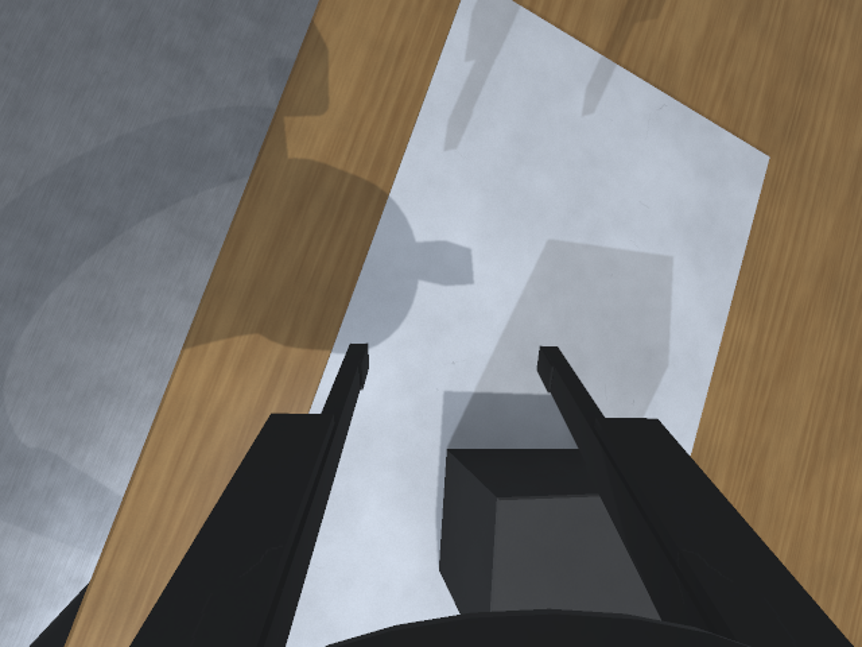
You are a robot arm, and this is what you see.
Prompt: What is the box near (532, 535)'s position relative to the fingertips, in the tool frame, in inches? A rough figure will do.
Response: 1 inch to the right / 3 inches down / 1 inch back

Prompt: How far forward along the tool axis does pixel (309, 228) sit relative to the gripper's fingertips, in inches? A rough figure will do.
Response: 3 inches

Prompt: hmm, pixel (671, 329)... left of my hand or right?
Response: Right

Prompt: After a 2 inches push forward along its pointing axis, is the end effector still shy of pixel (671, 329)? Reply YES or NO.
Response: YES

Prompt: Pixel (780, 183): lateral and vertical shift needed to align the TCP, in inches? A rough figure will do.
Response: 10 inches to the right / 2 inches up

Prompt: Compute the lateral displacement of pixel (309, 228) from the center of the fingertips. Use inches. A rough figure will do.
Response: 3 inches to the left

